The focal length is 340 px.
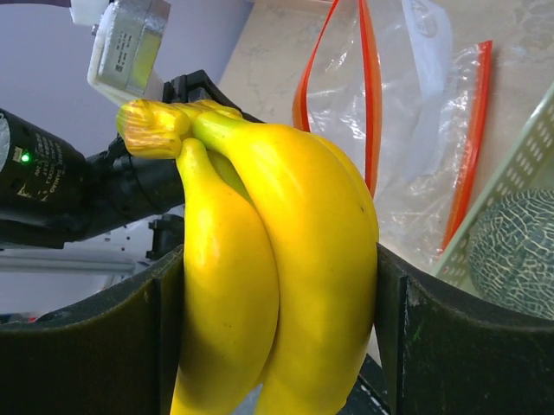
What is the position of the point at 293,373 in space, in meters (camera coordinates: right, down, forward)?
(0.004, 0.054, 0.113)

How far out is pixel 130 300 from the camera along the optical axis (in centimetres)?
8.2

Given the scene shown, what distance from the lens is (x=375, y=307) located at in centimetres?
12.2

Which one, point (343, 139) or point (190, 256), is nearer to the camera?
point (190, 256)

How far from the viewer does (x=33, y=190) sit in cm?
17.8

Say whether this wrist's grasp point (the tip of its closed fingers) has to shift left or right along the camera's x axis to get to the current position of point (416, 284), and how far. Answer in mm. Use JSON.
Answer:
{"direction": "right", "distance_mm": 38}

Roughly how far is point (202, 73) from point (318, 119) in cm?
34.7

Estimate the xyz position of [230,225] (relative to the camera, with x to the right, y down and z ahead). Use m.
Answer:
(-0.017, 0.004, 0.109)

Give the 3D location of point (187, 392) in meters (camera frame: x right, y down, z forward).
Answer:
(-0.031, 0.059, 0.110)

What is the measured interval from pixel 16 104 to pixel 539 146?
795 mm

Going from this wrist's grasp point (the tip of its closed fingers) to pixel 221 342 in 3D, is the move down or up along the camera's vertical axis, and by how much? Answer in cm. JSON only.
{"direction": "down", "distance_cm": 2.4}

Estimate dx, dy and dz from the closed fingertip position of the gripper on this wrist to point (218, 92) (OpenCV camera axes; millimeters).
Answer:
(-43, -99, 85)

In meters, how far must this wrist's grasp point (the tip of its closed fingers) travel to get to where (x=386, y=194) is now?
0.331

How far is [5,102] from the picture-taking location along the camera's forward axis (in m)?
0.602

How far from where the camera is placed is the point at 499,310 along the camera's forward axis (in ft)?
0.239

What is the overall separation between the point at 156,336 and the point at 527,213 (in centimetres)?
26.4

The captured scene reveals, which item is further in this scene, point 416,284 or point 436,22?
point 436,22

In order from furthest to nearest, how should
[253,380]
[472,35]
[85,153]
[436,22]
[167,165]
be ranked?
[85,153] > [436,22] > [472,35] > [167,165] > [253,380]

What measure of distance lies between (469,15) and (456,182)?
209 mm

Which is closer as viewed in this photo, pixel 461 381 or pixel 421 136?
pixel 461 381

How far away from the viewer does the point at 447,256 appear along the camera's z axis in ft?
1.009

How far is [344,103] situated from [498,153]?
23.1 cm

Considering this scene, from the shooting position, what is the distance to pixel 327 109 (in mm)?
540

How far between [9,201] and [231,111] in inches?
4.90

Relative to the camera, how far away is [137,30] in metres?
0.160

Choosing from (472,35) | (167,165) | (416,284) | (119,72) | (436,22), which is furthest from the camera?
(436,22)

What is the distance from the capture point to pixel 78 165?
0.671 feet
